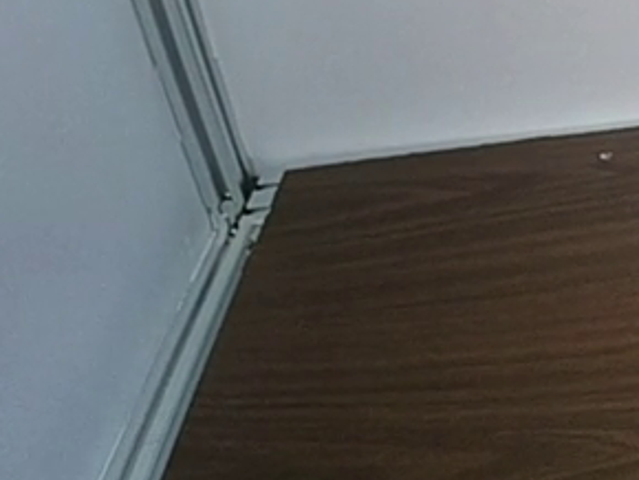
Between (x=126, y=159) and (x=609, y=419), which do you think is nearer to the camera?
(x=609, y=419)

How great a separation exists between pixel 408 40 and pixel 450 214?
127 millimetres

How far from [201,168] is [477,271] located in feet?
0.71

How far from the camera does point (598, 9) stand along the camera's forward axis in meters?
0.42

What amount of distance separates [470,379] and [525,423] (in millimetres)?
34

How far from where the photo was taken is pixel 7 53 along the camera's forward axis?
0.31 m

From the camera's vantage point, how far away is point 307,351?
1.104 ft

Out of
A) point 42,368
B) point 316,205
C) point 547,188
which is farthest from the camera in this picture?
point 316,205

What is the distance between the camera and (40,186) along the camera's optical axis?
32.5 cm

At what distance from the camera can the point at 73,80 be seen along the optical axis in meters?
0.36

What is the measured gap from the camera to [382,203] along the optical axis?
426mm

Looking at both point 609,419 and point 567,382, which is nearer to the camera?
point 609,419

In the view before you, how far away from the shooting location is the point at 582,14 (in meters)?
0.42

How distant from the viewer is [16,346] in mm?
292

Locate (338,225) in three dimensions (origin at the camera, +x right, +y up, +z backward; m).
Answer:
(0.011, 0.008, -0.418)

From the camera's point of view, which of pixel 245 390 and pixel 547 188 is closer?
pixel 245 390

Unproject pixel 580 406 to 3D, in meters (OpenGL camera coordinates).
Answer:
(0.098, -0.064, -0.266)

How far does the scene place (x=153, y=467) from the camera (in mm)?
300

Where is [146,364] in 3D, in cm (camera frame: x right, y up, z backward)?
(-8.8, -6.3, -36.7)

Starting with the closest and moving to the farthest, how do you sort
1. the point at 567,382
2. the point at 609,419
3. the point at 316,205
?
the point at 609,419, the point at 567,382, the point at 316,205

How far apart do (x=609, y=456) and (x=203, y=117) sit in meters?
0.34

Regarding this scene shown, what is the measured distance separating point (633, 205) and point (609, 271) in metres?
0.06

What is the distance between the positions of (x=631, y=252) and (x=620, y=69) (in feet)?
0.53
